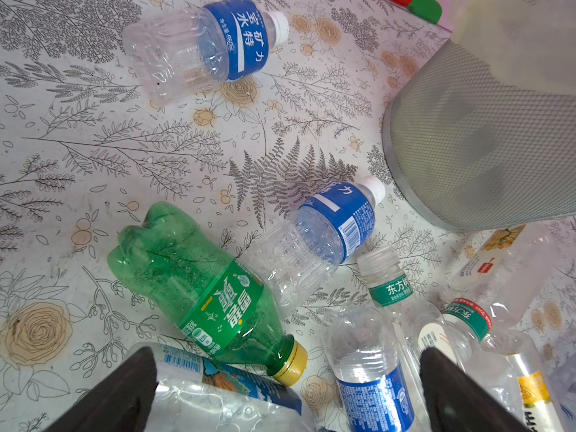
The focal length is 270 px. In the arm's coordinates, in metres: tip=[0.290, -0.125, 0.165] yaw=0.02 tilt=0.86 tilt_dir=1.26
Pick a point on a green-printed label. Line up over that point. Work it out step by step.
Green-printed label: pixel (213, 322)
Going straight down, the gripper lands at: (232, 338)
Offset right in the image ~ -0.013 m
Offset up in the image ~ 0.010 m
Image right, in the arm's axes = (cos(yaw), sin(yaw)) = (cos(0.02), sin(0.02)) = (1.000, 0.020)
Image up, in the arm's axes = (-sin(yaw), cos(yaw)) = (-0.020, 1.000)
Move = offset right * image right + offset up * image up = -0.013 * (1.000, 0.020) + 0.010 * (-0.020, 1.000) = (-0.013, 0.010) m
Target = tip + move = (0.290, -0.125) + (-0.013, 0.010) = (0.277, -0.115) m
Distance to move = sqrt((-0.013)**2 + 0.010**2) = 0.016 m
Already lined up (within 0.02 m)? 0.016 < 0.02, so yes
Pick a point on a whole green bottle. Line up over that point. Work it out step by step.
Whole green bottle: pixel (167, 262)
Going straight down, the gripper lands at: (232, 338)
Offset right in the image ~ -0.046 m
Offset up in the image ~ 0.045 m
Image right, in the arm's axes = (cos(yaw), sin(yaw)) = (cos(0.02), sin(0.02)) = (1.000, 0.020)
Image up, in the arm's axes = (-sin(yaw), cos(yaw)) = (-0.020, 1.000)
Move = offset right * image right + offset up * image up = -0.046 * (1.000, 0.020) + 0.045 * (-0.020, 1.000) = (-0.047, 0.044) m
Target = tip + move = (0.290, -0.125) + (-0.047, 0.044) = (0.243, -0.081) m
Distance to move = sqrt((-0.047)**2 + 0.044**2) = 0.064 m
Already lined up (within 0.02 m)? 0.064 >= 0.02, so no
